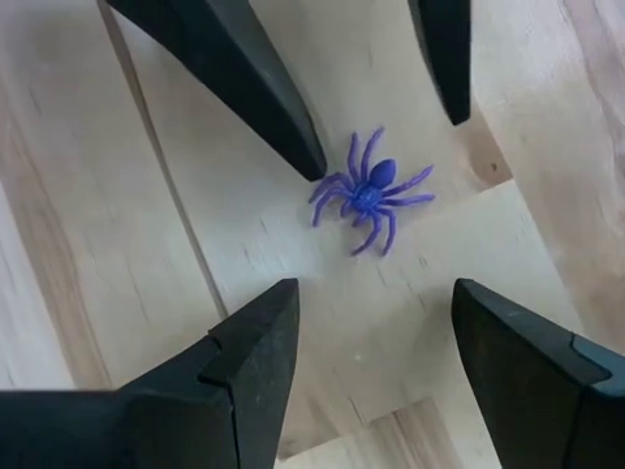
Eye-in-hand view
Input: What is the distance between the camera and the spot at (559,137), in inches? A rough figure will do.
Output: That's 4 inches.
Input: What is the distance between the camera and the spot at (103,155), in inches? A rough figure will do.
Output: That's 5 inches.
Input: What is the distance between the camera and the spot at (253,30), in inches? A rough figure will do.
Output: That's 4 inches.
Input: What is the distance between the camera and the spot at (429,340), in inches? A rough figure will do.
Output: That's 4 inches.
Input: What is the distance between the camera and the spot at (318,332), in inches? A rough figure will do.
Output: That's 4 inches.
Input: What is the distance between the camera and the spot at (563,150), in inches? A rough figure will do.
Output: That's 4 inches.
